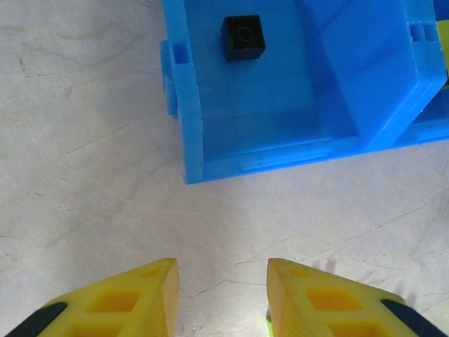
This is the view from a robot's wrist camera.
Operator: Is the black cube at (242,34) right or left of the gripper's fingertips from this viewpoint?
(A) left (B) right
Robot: B
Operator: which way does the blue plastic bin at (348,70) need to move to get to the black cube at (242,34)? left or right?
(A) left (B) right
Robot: A
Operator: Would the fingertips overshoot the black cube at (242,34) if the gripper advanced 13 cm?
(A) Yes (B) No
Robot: B
